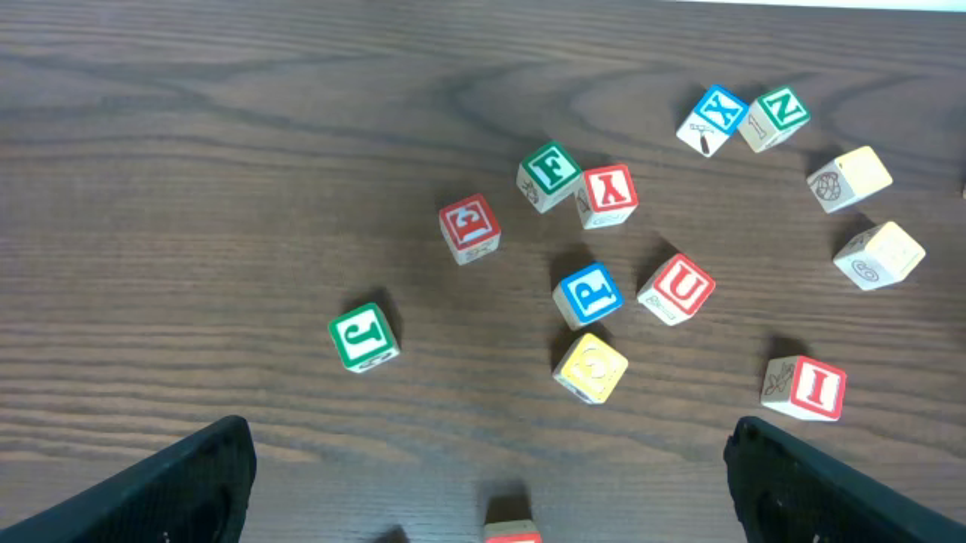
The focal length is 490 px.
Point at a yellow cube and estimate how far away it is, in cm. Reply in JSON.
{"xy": [589, 371], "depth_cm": 28.3}
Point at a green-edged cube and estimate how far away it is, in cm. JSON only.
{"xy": [359, 331], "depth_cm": 28.4}
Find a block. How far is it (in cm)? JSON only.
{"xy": [803, 391], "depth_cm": 28.4}
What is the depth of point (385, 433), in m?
0.298
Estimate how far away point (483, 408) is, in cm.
30.4
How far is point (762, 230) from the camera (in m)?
0.344
